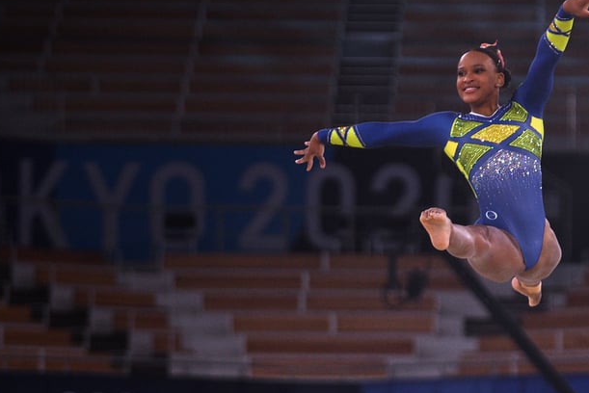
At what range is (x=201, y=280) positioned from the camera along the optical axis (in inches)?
1189

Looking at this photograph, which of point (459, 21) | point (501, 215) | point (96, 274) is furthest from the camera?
point (459, 21)

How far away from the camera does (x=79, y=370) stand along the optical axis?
26882 mm

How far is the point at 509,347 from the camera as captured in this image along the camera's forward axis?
92.6 ft

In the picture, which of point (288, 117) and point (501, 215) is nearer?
point (501, 215)

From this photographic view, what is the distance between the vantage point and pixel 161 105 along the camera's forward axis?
1302 inches

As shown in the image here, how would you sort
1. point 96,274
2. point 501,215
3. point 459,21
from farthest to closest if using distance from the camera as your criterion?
point 459,21 > point 96,274 > point 501,215

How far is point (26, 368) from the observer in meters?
26.5

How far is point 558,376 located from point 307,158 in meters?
8.40

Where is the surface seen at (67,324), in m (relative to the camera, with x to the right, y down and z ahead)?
(-2.51, 1.41, 28.99)

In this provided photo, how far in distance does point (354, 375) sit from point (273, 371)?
0.93m

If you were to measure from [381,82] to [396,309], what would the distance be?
21.0ft

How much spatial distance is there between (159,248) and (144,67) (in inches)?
135

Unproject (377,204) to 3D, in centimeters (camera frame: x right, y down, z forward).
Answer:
(102, 10, 3229)

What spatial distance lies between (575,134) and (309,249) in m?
3.55

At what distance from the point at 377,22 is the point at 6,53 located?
552cm

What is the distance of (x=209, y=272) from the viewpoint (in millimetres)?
30466

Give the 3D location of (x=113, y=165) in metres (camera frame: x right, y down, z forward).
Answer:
(-2.24, -0.39, 32.39)

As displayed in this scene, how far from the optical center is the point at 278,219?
106 ft

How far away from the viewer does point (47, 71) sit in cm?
3338

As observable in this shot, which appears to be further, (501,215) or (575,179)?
(575,179)

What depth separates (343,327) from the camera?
28.4 meters
